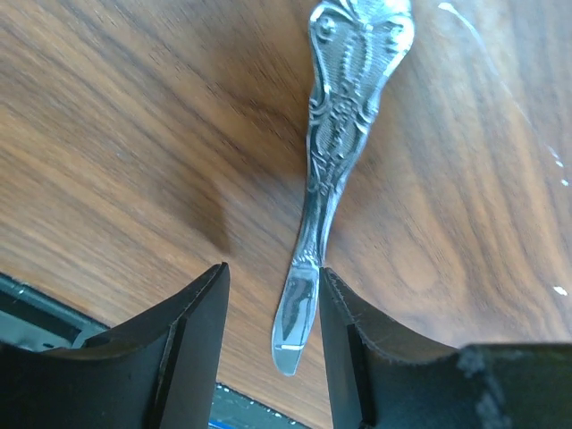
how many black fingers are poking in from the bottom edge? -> two
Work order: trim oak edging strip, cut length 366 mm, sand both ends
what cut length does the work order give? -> 366 mm
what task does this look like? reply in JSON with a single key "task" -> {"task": "gripping or releasing a decorated metal piece on a wooden surface"}
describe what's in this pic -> An ornate silver-coloured piece, like a cutlery handle, lies on a brown wood-grain surface, with black fingers at the bottom and a dark teal item in the lower left.
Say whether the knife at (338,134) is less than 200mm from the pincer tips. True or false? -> true
